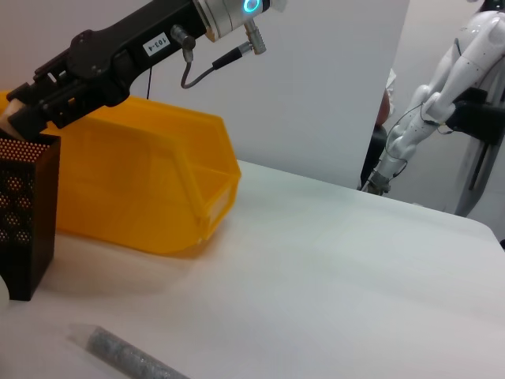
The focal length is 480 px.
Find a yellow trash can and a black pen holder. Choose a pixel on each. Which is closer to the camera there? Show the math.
Yellow trash can: at (150, 181), depth: about 42.8 cm
Black pen holder: at (24, 222), depth: about 33.8 cm
Comparison: 33.8 < 42.8
Answer: black pen holder
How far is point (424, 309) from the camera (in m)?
0.465
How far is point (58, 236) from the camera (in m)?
0.461
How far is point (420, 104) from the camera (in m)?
1.980
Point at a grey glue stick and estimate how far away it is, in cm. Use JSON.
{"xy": [126, 355], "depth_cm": 30.9}
